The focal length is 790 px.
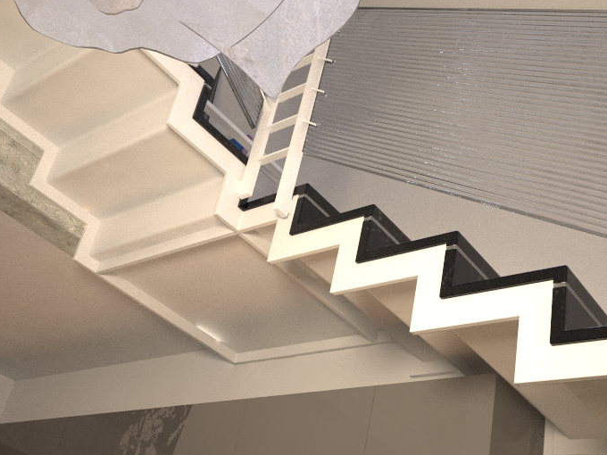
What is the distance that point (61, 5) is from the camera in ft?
2.88

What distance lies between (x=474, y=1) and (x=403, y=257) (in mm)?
889

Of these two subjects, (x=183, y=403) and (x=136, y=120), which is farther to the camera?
(x=183, y=403)

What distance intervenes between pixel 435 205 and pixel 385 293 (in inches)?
50.9

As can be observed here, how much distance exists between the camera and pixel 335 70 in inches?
110

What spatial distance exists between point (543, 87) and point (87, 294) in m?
2.39

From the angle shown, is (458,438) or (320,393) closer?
(458,438)

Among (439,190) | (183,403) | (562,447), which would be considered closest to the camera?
(439,190)

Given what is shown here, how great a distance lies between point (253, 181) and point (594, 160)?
123cm

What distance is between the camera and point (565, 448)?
250cm

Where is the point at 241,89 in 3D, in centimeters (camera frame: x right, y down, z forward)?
(-22, -49, 284)

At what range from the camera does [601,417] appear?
6.26ft

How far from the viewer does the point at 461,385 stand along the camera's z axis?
2.46 meters

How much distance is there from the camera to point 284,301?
127 inches

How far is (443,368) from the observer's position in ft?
9.74

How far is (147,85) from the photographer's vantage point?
2.80m

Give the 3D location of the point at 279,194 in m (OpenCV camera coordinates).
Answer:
(-0.08, -0.11, 2.57)

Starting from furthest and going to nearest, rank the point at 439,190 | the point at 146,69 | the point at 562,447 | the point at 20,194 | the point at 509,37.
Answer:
1. the point at 20,194
2. the point at 146,69
3. the point at 562,447
4. the point at 509,37
5. the point at 439,190

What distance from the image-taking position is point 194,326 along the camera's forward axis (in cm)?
359

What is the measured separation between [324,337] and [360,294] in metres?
0.78

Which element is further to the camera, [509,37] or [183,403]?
[183,403]

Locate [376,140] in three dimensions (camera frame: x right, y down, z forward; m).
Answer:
(0.22, -0.26, 2.43)

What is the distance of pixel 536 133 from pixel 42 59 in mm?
1883
